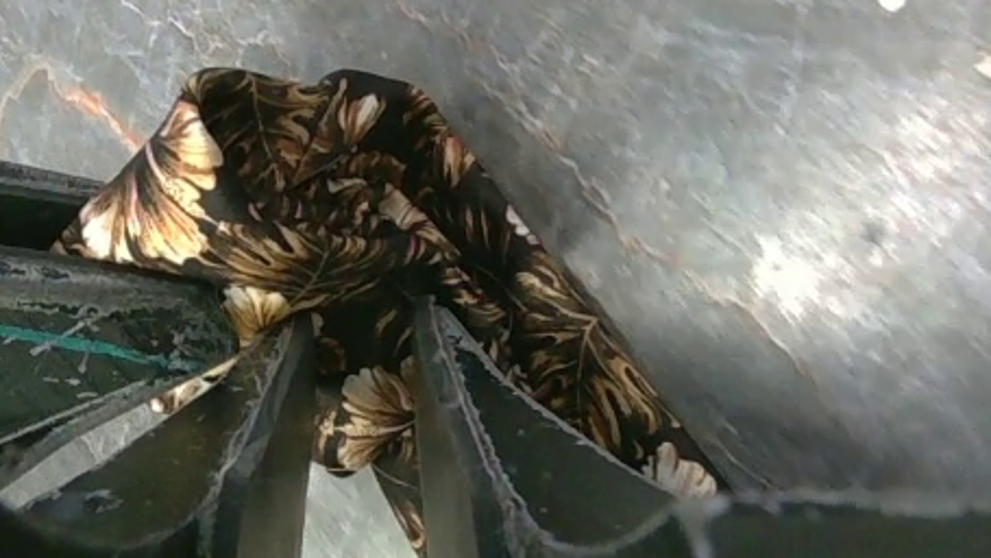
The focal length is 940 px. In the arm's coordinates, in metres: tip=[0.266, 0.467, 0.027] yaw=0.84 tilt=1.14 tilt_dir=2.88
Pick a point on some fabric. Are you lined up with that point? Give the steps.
Fabric: at (303, 195)
Spot straight below the gripper: (362, 326)
Offset right in the picture ≈ 0.013 m, ignoring height (the point only appears left of the landing spot because of the viewpoint)
Offset up in the picture ≈ 0.018 m
Picture right, in the arm's axes = (cos(yaw), sin(yaw)) = (cos(0.84), sin(0.84)) = (0.667, 0.745)
Picture up, in the arm's axes = (-sin(yaw), cos(yaw)) = (-0.745, 0.667)
Move = offset right × picture right + offset up × picture up = 0.013 × (0.667, 0.745) + 0.018 × (-0.745, 0.667) = (-0.005, 0.022) m
Target = tip + move = (0.266, 0.467) + (-0.005, 0.022) = (0.261, 0.489) m
Length of the move = √((-0.005)² + 0.022²) = 0.023 m
Lined up (within 0.02 m)? 0.023 ≥ 0.02, so no
